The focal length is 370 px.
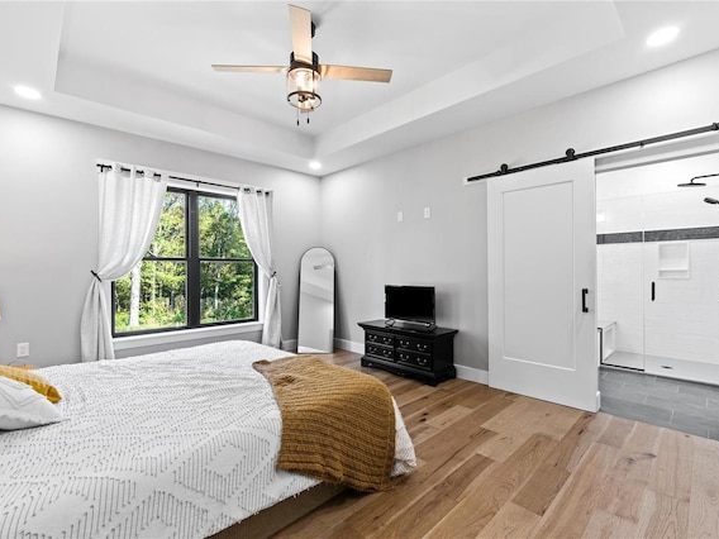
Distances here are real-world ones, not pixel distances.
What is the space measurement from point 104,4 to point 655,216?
5.81 metres

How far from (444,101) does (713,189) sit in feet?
10.9

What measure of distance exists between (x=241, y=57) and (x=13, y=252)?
102 inches

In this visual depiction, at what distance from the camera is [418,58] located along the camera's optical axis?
3077 millimetres

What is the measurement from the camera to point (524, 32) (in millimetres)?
2770

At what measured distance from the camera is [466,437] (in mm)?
2600

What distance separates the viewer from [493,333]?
367 cm

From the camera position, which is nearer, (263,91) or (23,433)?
(23,433)

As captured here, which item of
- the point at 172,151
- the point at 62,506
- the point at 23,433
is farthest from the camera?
the point at 172,151

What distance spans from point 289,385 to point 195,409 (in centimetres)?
50

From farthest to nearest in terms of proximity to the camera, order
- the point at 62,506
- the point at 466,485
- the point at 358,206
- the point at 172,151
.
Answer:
the point at 358,206
the point at 172,151
the point at 466,485
the point at 62,506

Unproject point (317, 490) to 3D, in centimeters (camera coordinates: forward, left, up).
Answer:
(183, 21, -110)

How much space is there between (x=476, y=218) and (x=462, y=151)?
756 mm

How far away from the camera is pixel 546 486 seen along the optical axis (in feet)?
6.64

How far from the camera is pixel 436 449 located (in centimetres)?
242

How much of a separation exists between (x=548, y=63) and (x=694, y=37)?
0.86 metres

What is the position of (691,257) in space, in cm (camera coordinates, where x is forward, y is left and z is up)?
(427, -380, 14)

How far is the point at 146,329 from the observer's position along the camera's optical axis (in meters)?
4.05

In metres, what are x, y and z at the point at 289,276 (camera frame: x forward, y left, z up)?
(5.17, 1.00, -0.10)

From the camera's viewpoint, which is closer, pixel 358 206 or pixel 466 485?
pixel 466 485

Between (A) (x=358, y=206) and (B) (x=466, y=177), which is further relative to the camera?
(A) (x=358, y=206)

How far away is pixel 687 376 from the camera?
3.98 m

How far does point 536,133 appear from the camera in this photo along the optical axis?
11.3 feet
